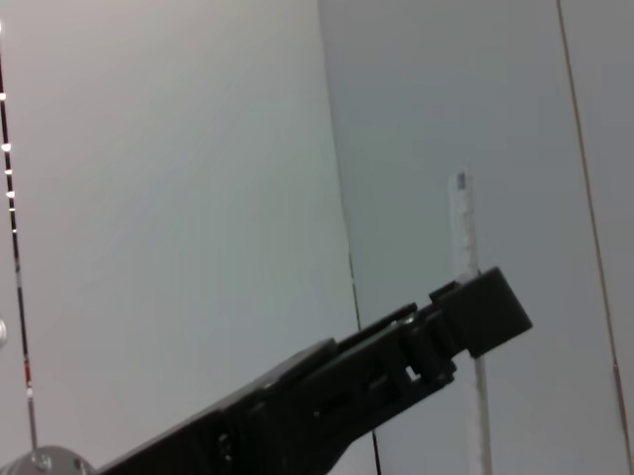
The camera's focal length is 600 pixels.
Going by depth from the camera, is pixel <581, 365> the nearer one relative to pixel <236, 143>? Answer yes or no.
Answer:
yes
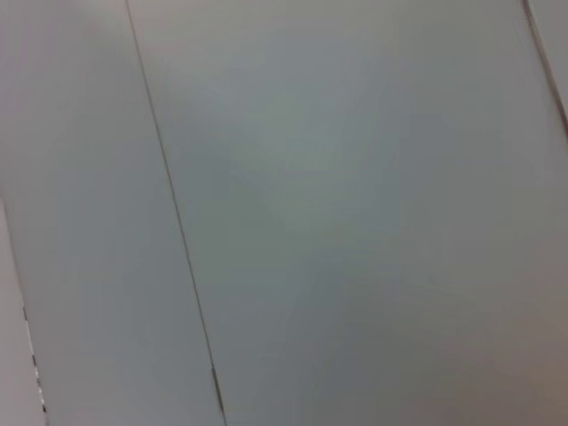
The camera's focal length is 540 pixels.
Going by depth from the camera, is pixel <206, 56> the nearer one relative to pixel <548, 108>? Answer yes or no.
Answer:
no
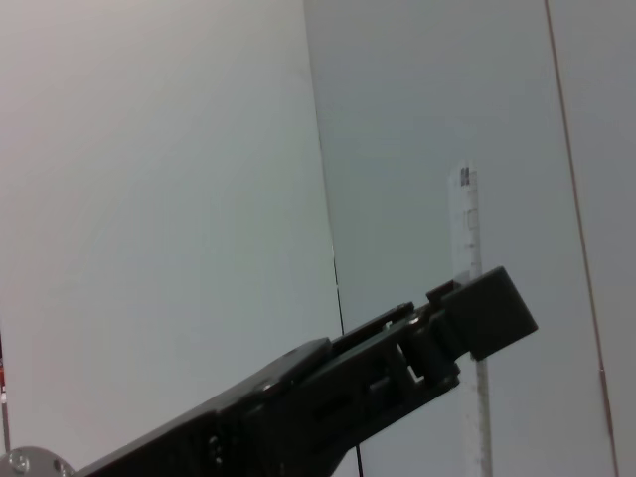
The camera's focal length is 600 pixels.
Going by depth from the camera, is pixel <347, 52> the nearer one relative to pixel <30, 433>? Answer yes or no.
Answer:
no
